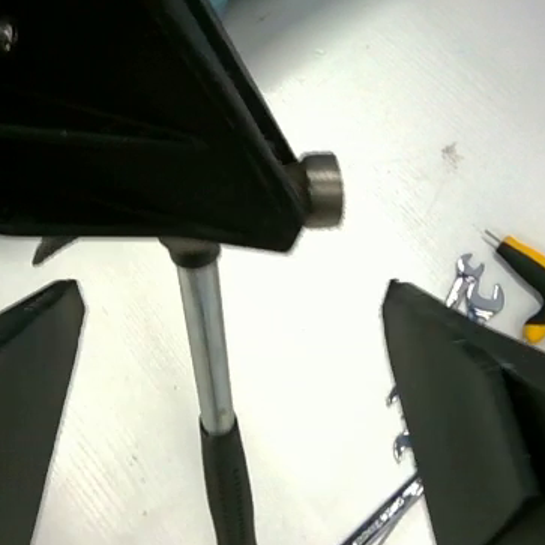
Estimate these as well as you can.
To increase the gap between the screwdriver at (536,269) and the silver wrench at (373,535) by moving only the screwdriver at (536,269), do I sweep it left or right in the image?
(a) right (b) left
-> (a) right
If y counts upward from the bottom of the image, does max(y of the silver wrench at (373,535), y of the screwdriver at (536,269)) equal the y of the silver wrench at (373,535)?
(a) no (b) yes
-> (a) no
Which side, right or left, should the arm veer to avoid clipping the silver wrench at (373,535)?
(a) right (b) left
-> (b) left
